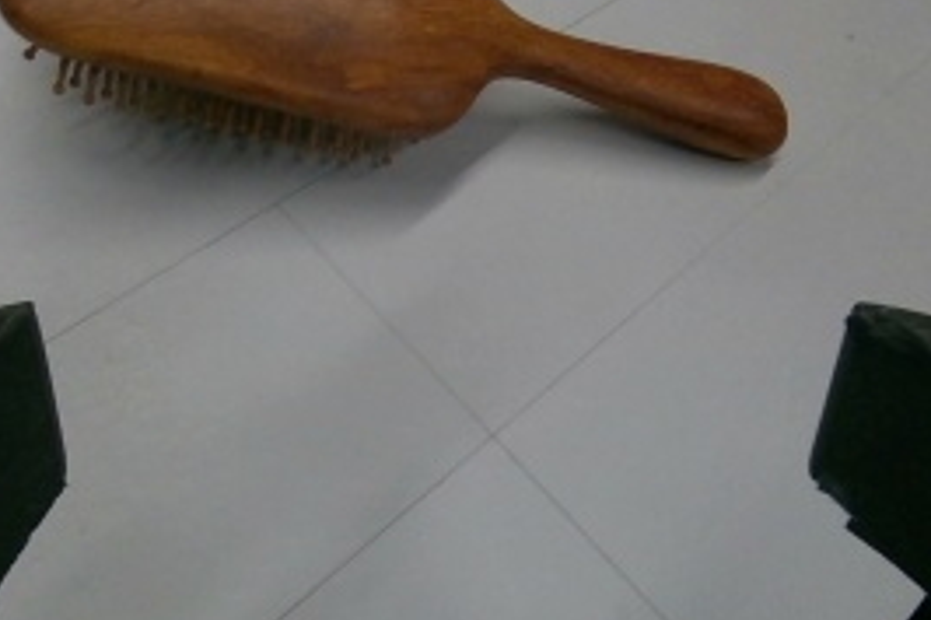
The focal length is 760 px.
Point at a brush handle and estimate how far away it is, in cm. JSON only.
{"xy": [701, 103], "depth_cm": 23.6}
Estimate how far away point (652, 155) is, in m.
0.250
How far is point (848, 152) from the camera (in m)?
0.263
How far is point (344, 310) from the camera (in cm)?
21.2
